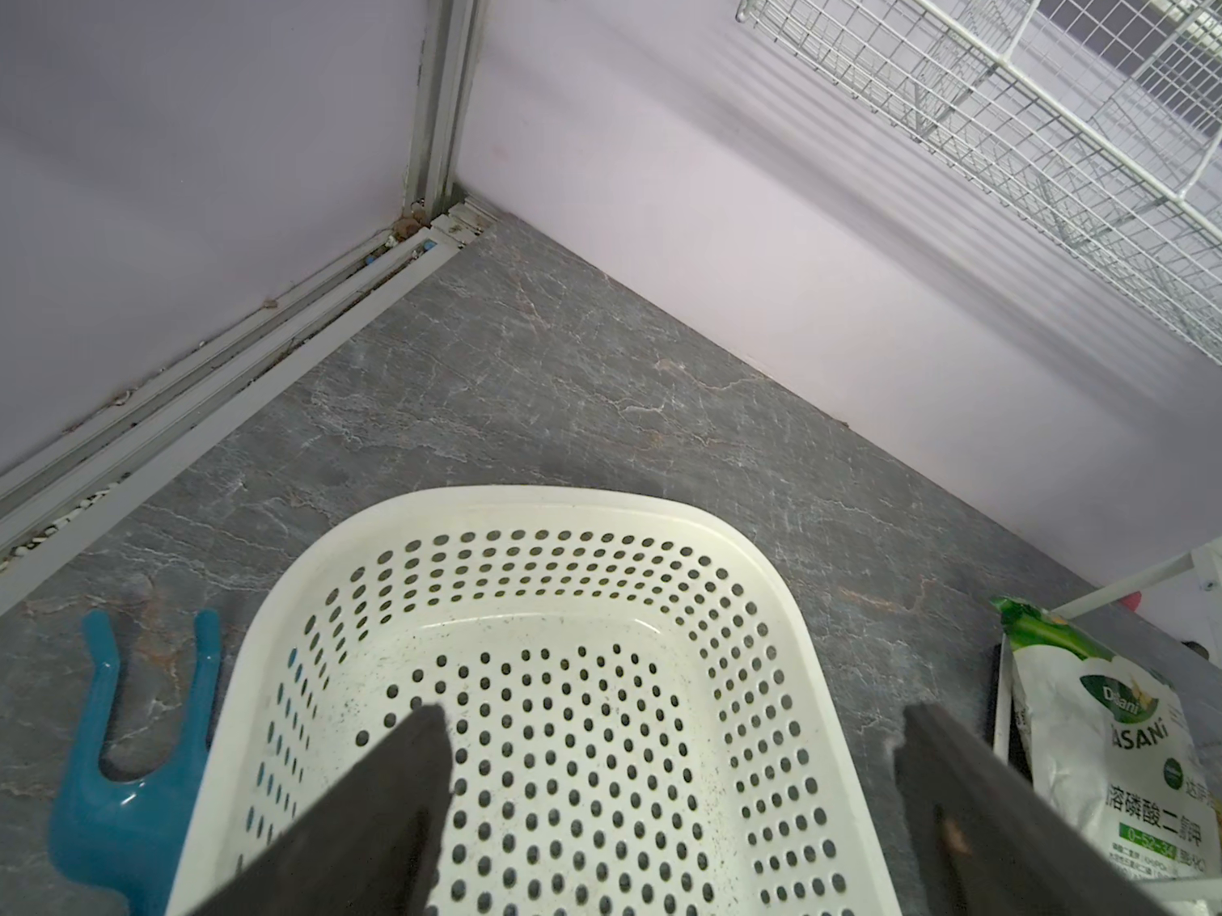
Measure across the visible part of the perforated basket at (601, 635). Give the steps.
Physical span ≈ 24.0 cm
Opposite edges: (225, 701), (830, 701)
Apparent span = 830 - 225 = 605 px
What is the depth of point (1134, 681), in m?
0.396
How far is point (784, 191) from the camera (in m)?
0.473
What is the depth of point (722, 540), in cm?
29.9
